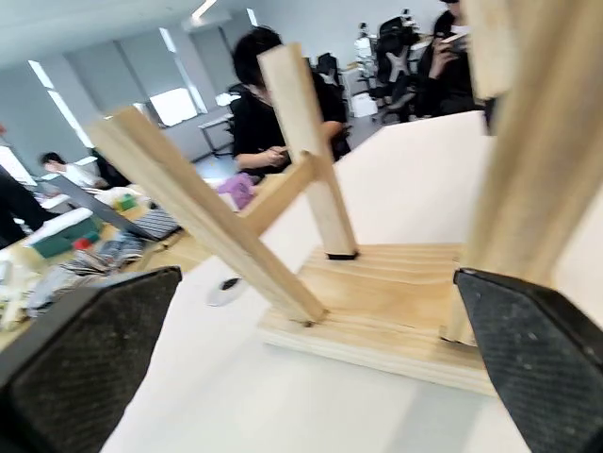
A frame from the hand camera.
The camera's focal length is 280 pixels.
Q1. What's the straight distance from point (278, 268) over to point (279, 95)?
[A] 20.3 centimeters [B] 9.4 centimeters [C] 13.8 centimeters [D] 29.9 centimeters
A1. C

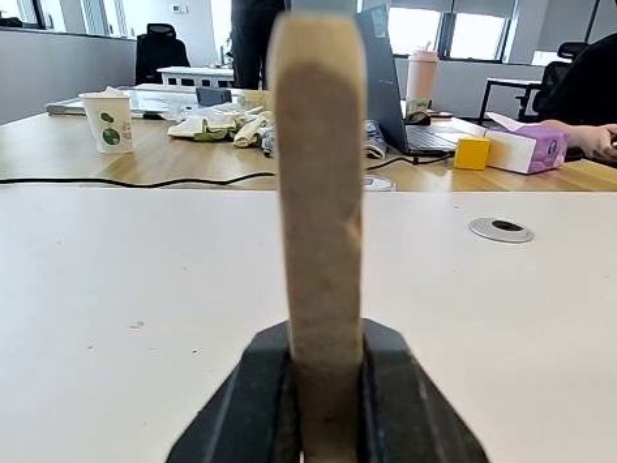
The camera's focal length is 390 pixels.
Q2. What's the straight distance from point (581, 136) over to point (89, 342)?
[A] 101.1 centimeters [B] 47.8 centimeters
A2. A

